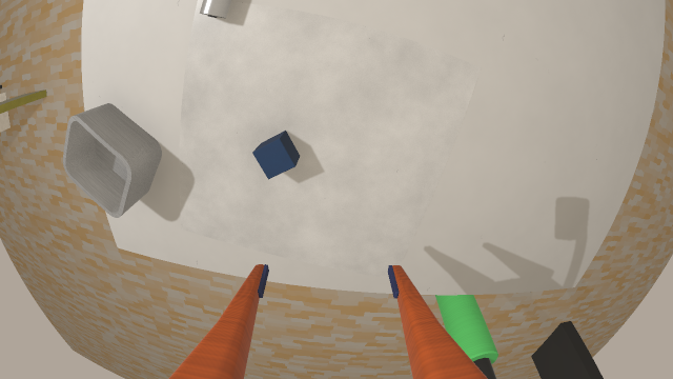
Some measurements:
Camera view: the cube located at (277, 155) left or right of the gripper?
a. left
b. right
a
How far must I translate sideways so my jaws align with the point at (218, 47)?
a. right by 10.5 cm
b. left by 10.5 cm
b
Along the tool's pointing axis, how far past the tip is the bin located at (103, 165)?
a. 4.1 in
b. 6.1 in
b
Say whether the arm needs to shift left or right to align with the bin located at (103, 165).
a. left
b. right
a
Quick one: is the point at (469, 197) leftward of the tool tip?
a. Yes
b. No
b
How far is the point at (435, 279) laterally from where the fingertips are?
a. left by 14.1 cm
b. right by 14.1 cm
b
